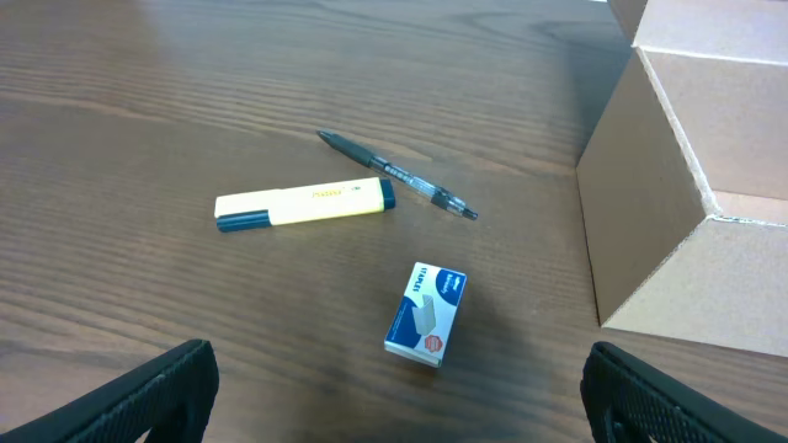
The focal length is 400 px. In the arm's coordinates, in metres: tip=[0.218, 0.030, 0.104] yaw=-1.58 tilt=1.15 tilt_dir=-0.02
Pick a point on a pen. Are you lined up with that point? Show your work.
Pen: at (441, 197)
Where the gripper would land if lowered vertically: below the image
Gap right in the image ≈ 0.035 m
Gap up in the image ≈ 0.156 m
Image right, in the arm's axes = (cos(yaw), sin(yaw)) = (cos(-1.58), sin(-1.58)) = (-0.009, -1.000)
Image up, in the arm's axes = (-sin(yaw), cos(yaw)) = (1.000, -0.009)
Move = gap right × image right + gap up × image up = 0.035 × (-0.009, -1.000) + 0.156 × (1.000, -0.009) = (0.156, -0.036) m
Goal = tip + move = (0.218, 0.030) + (0.156, -0.036) = (0.374, -0.006) m
Length of the move = √(0.156² + (-0.036)²) = 0.160 m
Lined up (within 0.02 m)? 0.160 ≥ 0.02, so no
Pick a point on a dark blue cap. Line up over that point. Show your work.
Dark blue cap: at (248, 220)
Where the gripper would land if lowered vertically: below the image
Gap right in the image ≈ -0.092 m
Gap up in the image ≈ 0.129 m
Image right, in the arm's axes = (cos(yaw), sin(yaw)) = (cos(-1.58), sin(-1.58)) = (-0.009, -1.000)
Image up, in the arm's axes = (-sin(yaw), cos(yaw)) = (1.000, -0.009)
Move = gap right × image right + gap up × image up = -0.092 × (-0.009, -1.000) + 0.129 × (1.000, -0.009) = (0.130, 0.091) m
Goal = tip + move = (0.218, 0.030) + (0.130, 0.091) = (0.348, 0.121) m
Length of the move = √(0.130² + 0.091²) = 0.159 m
Already lined up (within 0.02 m)? 0.159 ≥ 0.02, so no
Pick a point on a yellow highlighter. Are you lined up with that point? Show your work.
Yellow highlighter: at (275, 207)
Where the gripper would land if lowered vertically: below the image
Gap right in the image ≈ -0.075 m
Gap up in the image ≈ 0.137 m
Image right, in the arm's axes = (cos(yaw), sin(yaw)) = (cos(-1.58), sin(-1.58)) = (-0.009, -1.000)
Image up, in the arm's axes = (-sin(yaw), cos(yaw)) = (1.000, -0.009)
Move = gap right × image right + gap up × image up = -0.075 × (-0.009, -1.000) + 0.137 × (1.000, -0.009) = (0.138, 0.074) m
Goal = tip + move = (0.218, 0.030) + (0.138, 0.074) = (0.356, 0.104) m
Length of the move = √(0.138² + 0.074²) = 0.157 m
Lined up (within 0.02 m)? 0.157 ≥ 0.02, so no
